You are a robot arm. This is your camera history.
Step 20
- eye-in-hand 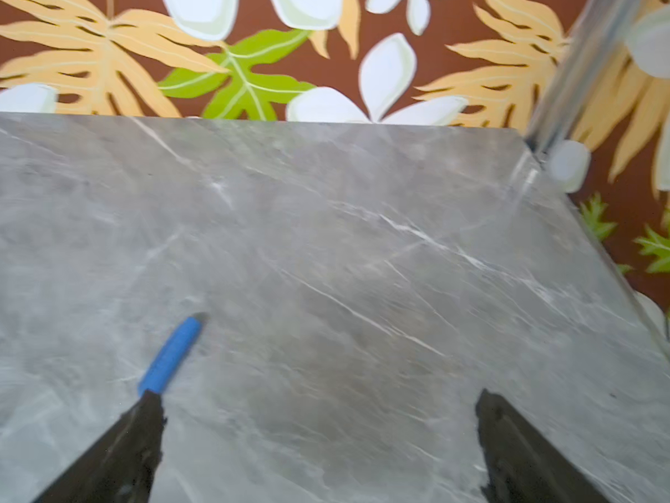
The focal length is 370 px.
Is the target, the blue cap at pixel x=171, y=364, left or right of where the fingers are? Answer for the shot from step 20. Left
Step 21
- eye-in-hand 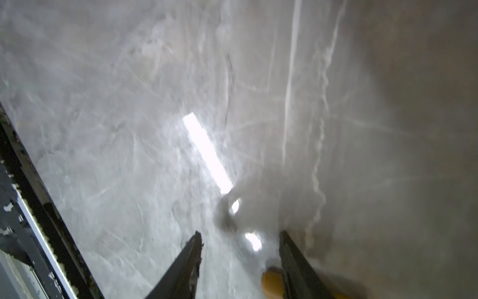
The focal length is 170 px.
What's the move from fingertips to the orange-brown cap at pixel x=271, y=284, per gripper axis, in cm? Right 2.0 centimeters / down 2.4 centimeters / back 0.7 centimeters
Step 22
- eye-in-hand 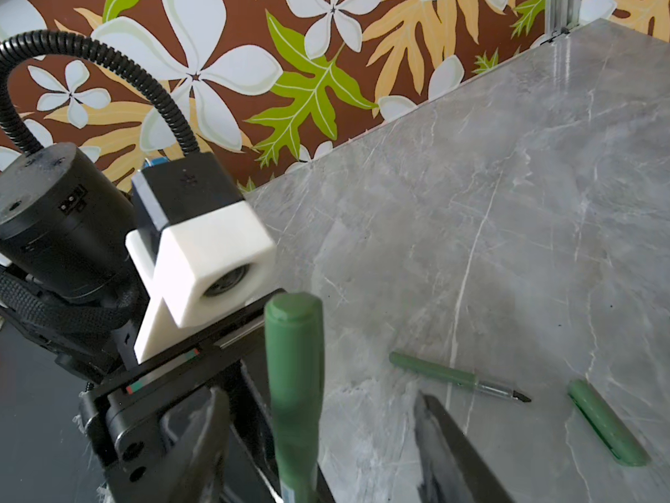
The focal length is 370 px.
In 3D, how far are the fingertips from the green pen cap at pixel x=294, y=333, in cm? 3.2 centimeters
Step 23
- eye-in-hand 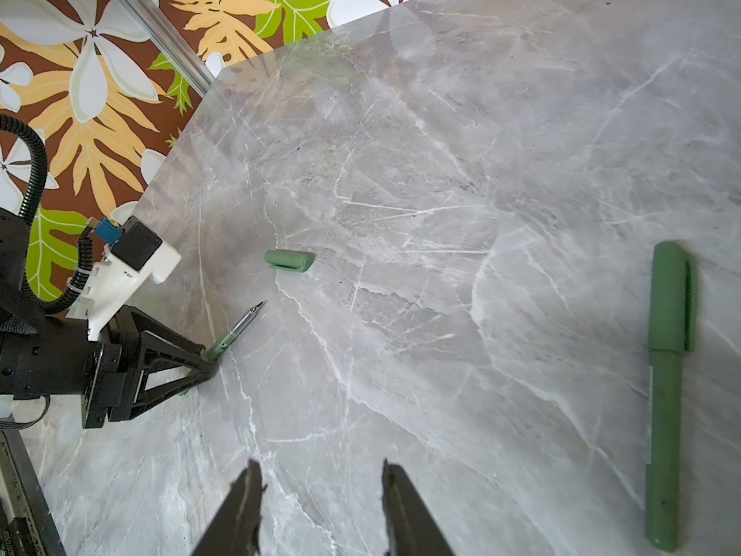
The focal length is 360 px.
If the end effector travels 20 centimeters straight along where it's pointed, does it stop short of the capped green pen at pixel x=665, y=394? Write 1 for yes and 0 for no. 0
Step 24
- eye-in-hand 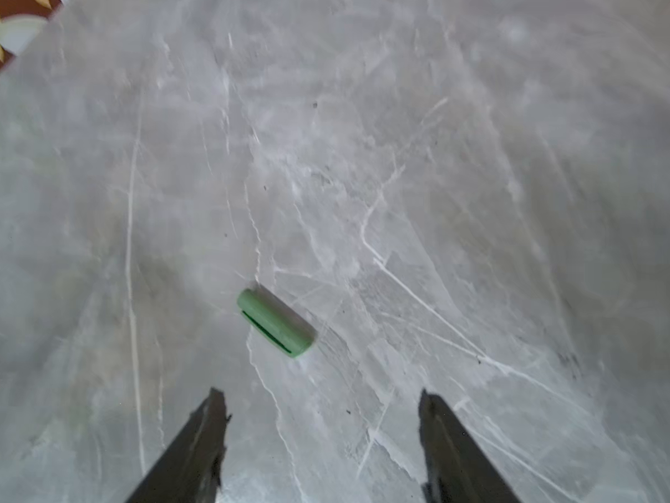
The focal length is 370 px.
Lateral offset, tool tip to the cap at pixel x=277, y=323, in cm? Left 2.4 centimeters
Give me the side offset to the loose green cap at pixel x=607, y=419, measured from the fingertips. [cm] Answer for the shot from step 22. Right 21.7 centimeters
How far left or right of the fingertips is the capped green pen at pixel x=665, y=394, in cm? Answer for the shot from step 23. Right 16.4 centimeters
